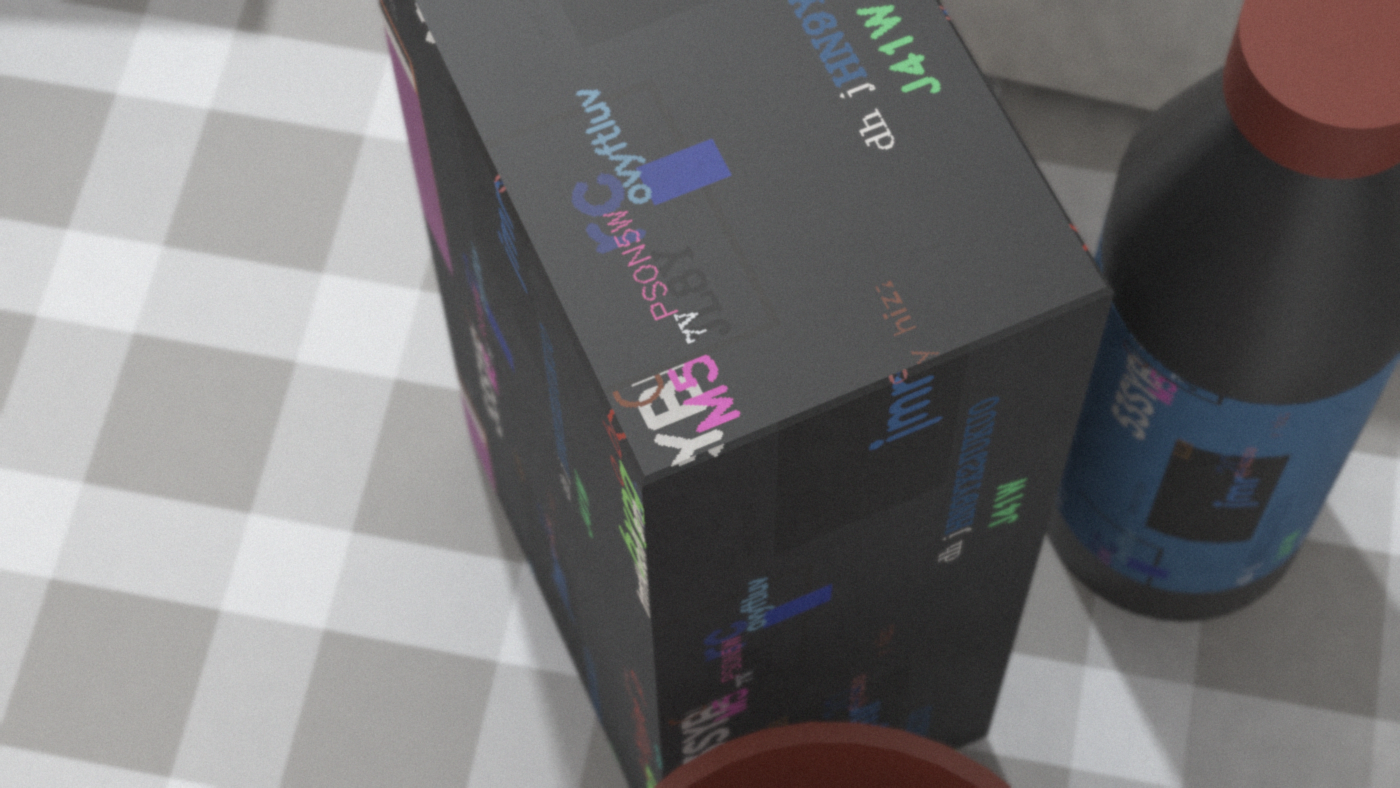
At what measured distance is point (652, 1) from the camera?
332mm

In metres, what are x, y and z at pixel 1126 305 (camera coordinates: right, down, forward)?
(0.066, -0.014, 0.394)

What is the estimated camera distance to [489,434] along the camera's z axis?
45.3cm

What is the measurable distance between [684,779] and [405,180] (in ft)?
0.665

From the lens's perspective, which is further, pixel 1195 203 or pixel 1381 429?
pixel 1381 429

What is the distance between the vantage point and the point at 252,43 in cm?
53.4

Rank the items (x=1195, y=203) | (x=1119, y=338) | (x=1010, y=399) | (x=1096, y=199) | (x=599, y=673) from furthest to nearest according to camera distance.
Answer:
(x=1096, y=199), (x=599, y=673), (x=1119, y=338), (x=1195, y=203), (x=1010, y=399)

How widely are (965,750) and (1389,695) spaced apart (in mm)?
79

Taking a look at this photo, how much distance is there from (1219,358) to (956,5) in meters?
0.143

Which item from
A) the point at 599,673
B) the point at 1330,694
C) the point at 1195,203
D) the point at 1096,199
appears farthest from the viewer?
the point at 1096,199

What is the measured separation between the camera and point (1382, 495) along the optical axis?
0.485m

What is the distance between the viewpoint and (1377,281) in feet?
1.219

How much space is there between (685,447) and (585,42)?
0.060m

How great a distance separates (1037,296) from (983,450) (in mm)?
34

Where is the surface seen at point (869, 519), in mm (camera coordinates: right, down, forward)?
(23, 17, 344)

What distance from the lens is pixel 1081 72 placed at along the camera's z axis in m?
0.513

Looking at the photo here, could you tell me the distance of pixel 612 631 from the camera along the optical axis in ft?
1.277

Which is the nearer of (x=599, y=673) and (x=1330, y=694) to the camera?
(x=599, y=673)

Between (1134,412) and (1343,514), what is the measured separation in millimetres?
90

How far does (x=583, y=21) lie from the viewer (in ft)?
1.086

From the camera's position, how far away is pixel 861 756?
1.167ft

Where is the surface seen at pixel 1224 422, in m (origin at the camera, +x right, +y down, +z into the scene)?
(0.083, 0.004, 0.400)
